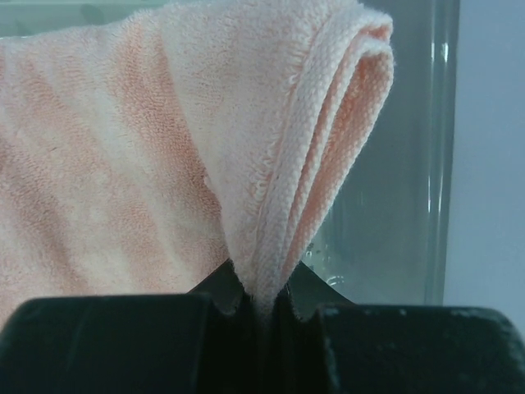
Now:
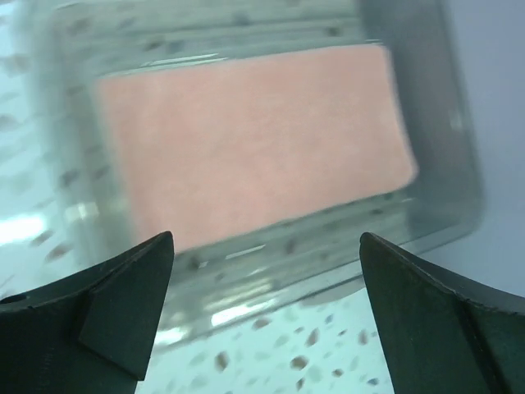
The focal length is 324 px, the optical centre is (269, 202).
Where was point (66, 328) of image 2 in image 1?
on the gripper
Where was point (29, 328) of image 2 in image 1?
on the gripper
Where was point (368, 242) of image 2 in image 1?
on the gripper
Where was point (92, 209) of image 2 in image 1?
out of view
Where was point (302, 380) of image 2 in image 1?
out of view
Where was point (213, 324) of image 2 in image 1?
out of view
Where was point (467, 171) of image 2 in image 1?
[414, 271]
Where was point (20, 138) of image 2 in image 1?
out of view
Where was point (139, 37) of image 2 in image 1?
out of view
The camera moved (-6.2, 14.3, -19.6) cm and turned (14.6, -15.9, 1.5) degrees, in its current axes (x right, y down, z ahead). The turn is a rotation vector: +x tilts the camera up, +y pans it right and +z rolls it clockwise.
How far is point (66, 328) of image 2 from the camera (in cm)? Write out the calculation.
Match in image 1: it moves with the camera, so can't triangulate
Depth by eye ~ 7.1 cm
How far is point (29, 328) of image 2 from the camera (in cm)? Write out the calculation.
Match in image 1: it moves with the camera, so can't triangulate
Depth by eye ~ 6.0 cm
